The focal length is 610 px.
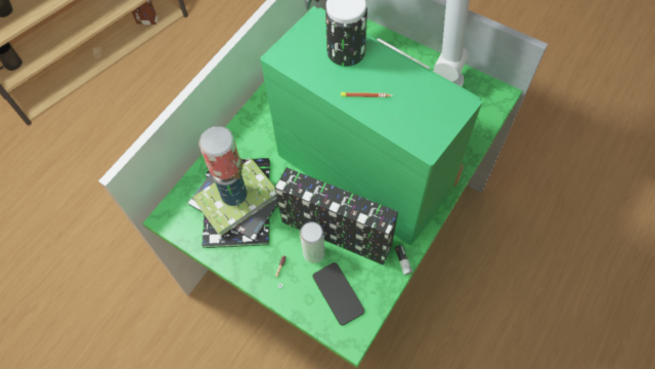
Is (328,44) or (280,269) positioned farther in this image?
(280,269)

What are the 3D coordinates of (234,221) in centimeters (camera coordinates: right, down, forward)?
(-22.5, 9.1, 147.5)

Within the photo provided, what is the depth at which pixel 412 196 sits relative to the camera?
4.172 ft

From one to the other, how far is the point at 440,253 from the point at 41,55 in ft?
5.543

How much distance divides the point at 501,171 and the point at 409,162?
4.002 ft

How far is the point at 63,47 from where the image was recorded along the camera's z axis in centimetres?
233.9

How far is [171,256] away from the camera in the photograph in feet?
5.998

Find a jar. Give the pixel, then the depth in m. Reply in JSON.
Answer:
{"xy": [346, 28], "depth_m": 1.130}

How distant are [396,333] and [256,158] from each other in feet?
2.676

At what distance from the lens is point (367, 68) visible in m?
1.236

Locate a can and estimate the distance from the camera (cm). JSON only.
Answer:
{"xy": [220, 152], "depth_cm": 125.8}

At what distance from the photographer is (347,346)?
4.523 ft

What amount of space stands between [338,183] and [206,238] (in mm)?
350

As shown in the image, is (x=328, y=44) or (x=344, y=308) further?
(x=344, y=308)

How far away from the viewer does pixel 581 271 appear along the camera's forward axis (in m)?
2.101

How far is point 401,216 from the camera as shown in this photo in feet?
4.552

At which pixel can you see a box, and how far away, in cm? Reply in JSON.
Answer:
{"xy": [337, 214], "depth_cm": 132.3}

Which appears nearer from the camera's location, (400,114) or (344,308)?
(400,114)

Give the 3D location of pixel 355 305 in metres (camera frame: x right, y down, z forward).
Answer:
(0.065, 0.280, 1.412)

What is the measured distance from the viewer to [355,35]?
115.4cm
